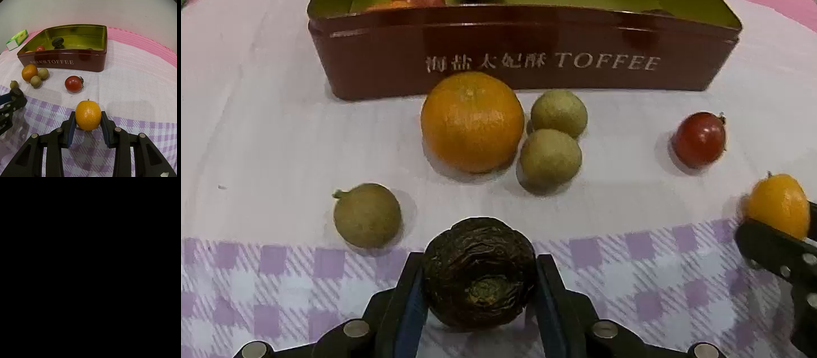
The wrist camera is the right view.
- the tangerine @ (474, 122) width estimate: 0.041 m.
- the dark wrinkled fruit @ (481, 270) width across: 0.035 m.
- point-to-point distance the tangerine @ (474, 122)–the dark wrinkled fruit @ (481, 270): 0.055 m.
